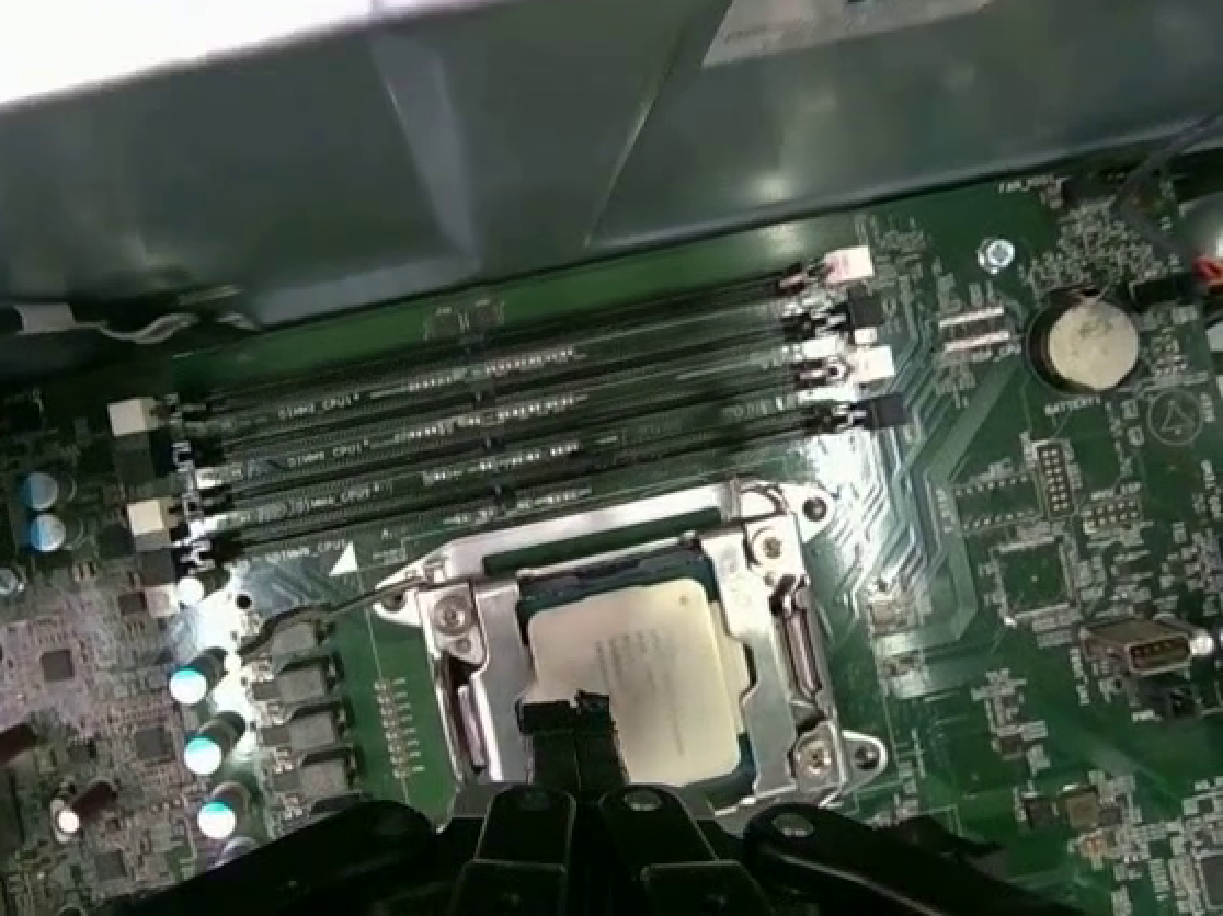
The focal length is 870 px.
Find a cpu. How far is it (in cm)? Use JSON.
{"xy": [643, 667], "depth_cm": 18.2}
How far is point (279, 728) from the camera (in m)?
0.188
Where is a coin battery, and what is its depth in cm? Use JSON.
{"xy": [1081, 336], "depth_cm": 18.7}
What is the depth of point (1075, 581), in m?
0.192
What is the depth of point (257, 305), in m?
0.182
